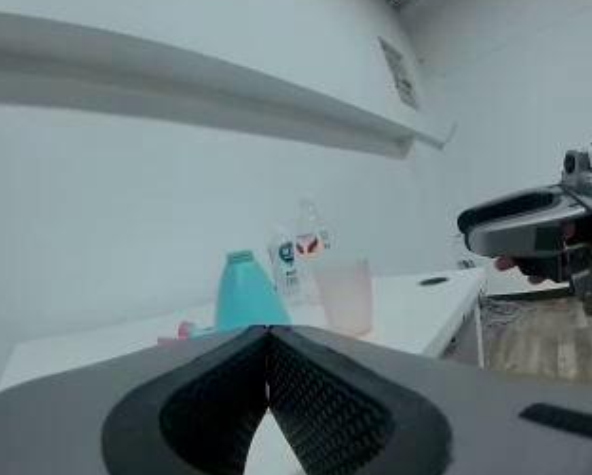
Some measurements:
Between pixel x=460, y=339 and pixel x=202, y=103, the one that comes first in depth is pixel x=460, y=339.
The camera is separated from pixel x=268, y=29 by 92.9 centimeters.
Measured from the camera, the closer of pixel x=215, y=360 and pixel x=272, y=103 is pixel x=215, y=360.
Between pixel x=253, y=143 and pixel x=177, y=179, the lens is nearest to pixel x=177, y=179.
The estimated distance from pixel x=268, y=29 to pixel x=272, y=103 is 30.2 centimeters.
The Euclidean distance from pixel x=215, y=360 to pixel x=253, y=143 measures 99.9 centimeters.
